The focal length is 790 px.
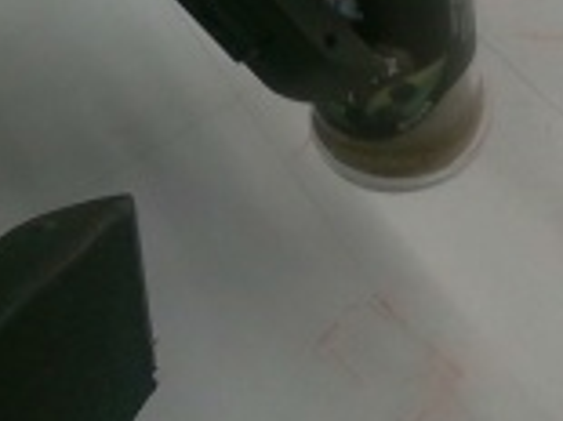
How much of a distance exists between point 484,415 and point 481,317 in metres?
0.031

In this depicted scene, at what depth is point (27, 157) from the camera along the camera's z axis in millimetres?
352

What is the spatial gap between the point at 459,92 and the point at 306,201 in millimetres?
141

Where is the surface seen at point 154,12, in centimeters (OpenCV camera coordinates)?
(-5.6, -9.1, 38.0)

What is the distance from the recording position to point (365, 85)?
144mm

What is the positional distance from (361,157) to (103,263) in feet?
0.298

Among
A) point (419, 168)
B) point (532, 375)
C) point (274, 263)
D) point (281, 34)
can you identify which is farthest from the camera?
point (274, 263)

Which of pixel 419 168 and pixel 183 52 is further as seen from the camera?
pixel 183 52

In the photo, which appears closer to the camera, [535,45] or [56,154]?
[535,45]

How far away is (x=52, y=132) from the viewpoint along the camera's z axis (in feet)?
1.166

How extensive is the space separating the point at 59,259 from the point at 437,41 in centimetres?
8.6

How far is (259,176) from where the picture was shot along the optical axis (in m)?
0.306

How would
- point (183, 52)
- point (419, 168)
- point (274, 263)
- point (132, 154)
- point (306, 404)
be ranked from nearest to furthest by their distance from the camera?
1. point (419, 168)
2. point (306, 404)
3. point (274, 263)
4. point (132, 154)
5. point (183, 52)

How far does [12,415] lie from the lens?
0.237 ft

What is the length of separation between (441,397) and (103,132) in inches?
7.26

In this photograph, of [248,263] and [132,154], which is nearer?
[248,263]

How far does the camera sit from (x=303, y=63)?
138 mm

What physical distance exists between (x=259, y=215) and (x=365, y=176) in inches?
4.96

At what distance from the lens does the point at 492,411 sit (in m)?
0.228

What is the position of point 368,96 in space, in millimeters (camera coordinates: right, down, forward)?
(17, -22, 148)

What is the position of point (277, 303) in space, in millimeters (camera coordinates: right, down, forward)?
(0, 31, 274)

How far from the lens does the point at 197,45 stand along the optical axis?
358 millimetres

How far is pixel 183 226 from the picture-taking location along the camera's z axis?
0.306m
